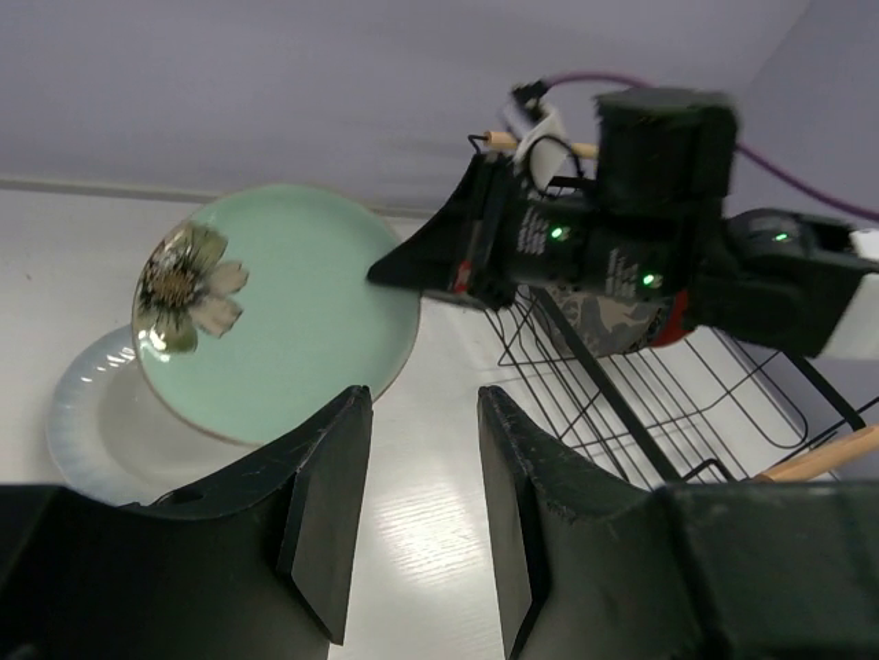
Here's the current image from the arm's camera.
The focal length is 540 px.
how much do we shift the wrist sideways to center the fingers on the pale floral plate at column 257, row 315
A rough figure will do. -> Left by 12 cm
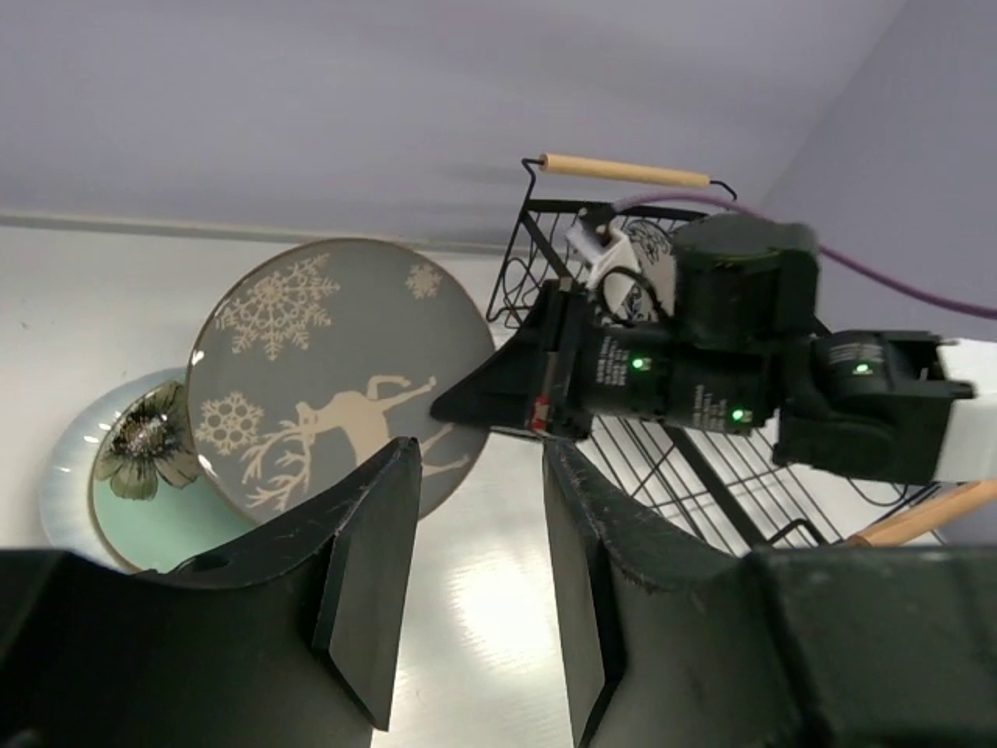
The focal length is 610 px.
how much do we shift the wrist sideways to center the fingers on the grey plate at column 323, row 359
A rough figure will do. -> Left by 11 cm
